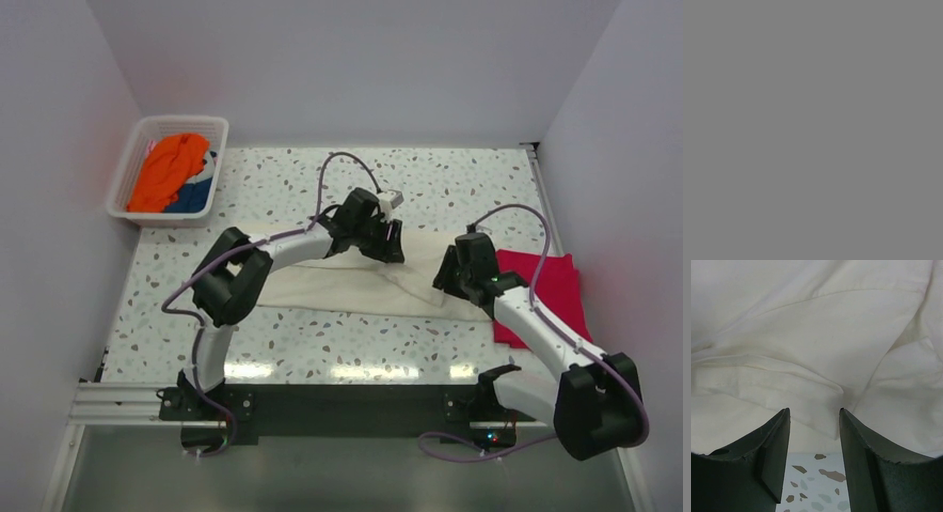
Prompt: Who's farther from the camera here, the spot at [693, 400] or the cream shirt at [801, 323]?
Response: The spot at [693, 400].

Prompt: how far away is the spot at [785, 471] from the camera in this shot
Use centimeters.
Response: 25 cm.

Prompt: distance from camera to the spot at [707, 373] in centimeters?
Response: 23 cm.

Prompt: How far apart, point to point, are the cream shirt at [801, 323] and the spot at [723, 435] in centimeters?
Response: 17 cm.

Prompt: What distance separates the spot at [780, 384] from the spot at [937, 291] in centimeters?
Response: 16 cm.

